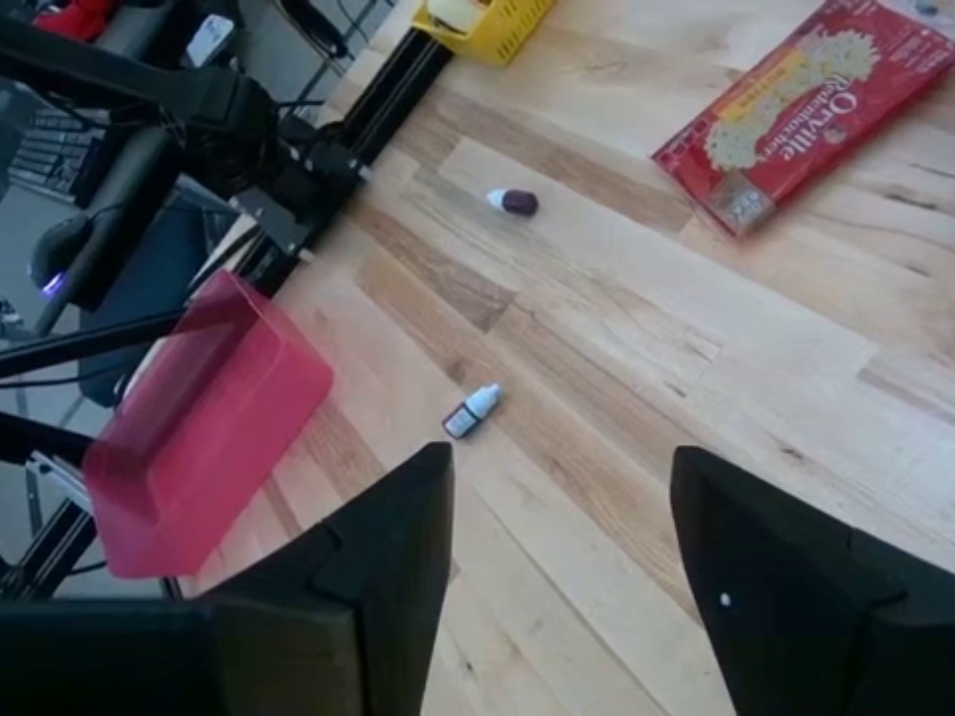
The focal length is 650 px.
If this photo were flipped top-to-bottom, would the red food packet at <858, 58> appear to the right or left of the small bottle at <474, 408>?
right

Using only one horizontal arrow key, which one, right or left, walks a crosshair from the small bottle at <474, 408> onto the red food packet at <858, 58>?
right

